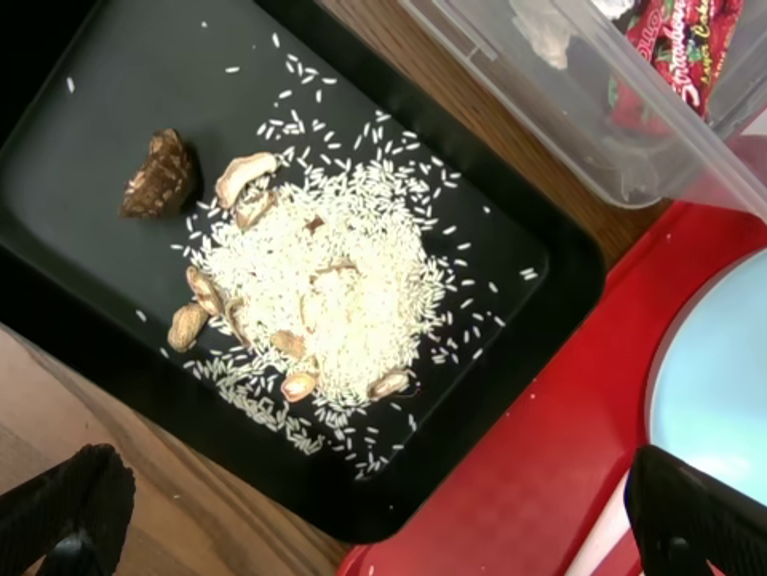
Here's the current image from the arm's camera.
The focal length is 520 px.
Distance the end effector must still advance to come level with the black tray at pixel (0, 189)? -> 17.1 cm
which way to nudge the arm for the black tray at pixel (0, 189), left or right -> left
